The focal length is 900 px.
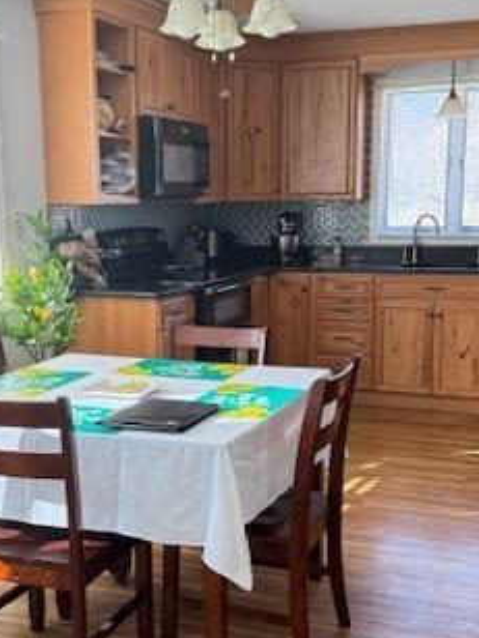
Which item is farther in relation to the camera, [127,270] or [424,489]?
[127,270]

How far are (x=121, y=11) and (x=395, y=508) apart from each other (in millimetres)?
2944

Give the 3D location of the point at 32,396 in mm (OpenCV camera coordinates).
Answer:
(-649, 244, 2781)

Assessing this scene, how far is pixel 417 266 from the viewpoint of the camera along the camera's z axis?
240 inches

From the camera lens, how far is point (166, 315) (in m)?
4.76

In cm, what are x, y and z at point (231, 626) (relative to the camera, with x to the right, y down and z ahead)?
(-3, 102, 291)

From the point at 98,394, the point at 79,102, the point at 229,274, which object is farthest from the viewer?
the point at 229,274

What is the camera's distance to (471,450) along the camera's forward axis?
197 inches

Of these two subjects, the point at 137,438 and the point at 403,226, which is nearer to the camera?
the point at 137,438

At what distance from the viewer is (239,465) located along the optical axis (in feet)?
7.51

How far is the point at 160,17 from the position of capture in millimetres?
5288

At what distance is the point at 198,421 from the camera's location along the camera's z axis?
2449mm

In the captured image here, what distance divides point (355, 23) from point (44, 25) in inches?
83.8

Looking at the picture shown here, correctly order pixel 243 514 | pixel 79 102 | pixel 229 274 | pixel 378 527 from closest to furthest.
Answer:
pixel 243 514 → pixel 378 527 → pixel 79 102 → pixel 229 274

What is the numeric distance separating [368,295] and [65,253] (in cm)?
218

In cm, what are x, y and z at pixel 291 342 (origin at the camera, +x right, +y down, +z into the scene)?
(35, 17, 617)

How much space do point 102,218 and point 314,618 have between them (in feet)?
9.68

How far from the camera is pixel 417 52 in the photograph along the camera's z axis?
5.94 m

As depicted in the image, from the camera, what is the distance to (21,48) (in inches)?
179

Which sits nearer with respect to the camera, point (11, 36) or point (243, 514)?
point (243, 514)

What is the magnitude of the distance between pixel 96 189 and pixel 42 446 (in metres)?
2.47

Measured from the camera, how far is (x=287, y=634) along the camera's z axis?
9.52 feet

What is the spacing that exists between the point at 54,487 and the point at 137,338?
7.78ft
